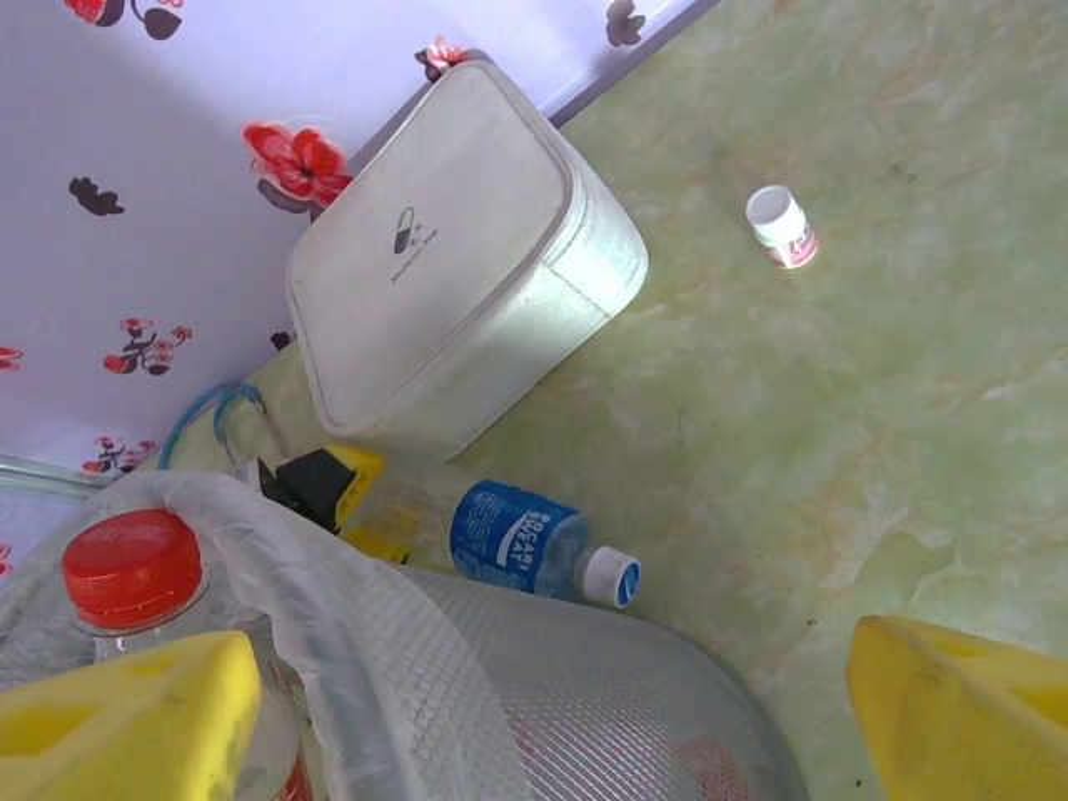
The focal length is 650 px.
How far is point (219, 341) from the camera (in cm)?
72.3
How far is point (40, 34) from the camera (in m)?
0.441
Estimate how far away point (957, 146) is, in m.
0.356
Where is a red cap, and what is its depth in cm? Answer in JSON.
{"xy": [130, 568], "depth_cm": 15.9}
